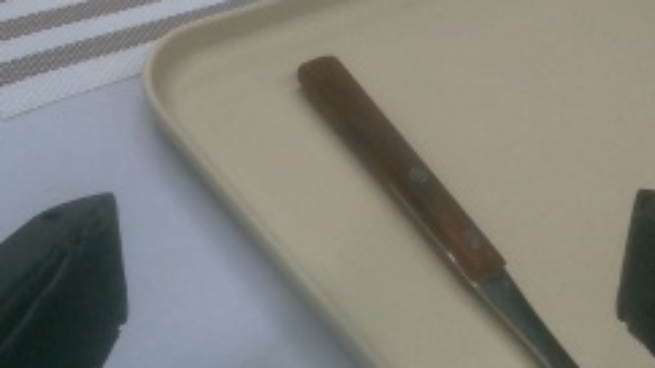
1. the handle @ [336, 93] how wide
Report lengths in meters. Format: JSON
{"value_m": 0.014}
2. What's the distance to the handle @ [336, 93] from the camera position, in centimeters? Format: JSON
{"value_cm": 20.5}
